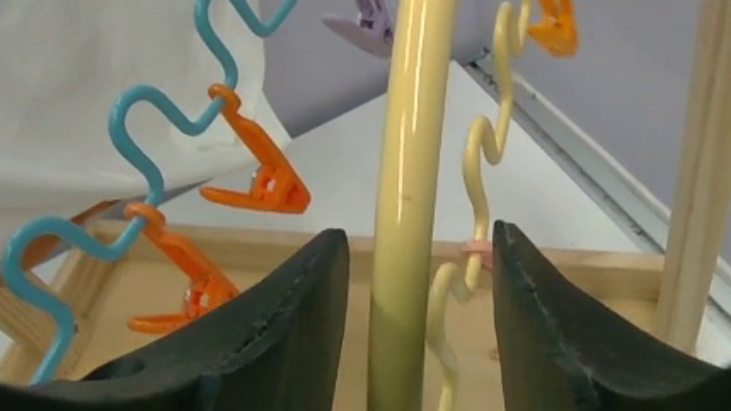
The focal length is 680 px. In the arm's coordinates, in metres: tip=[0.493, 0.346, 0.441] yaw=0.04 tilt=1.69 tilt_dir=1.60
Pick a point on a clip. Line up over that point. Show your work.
Clip: at (368, 33)
Going straight down, the gripper lands at: (419, 240)
Error right in the image ≈ -0.034 m
Error up in the image ≈ 0.170 m
Image right, in the arm's axes = (cos(yaw), sin(yaw)) = (cos(0.04), sin(0.04)) = (0.999, 0.040)
Image up, in the arm's axes = (-sin(yaw), cos(yaw)) = (-0.040, 0.999)
Move = error right × image right + error up × image up = -0.034 × (0.999, 0.040) + 0.170 × (-0.040, 0.999) = (-0.041, 0.168) m
New position = tip + move = (0.493, 0.346) + (-0.041, 0.168) = (0.452, 0.514) m
Length of the move = √((-0.041)² + 0.168²) = 0.173 m
Lined up before moving (within 0.02 m)? 0.173 ≥ 0.02, so no
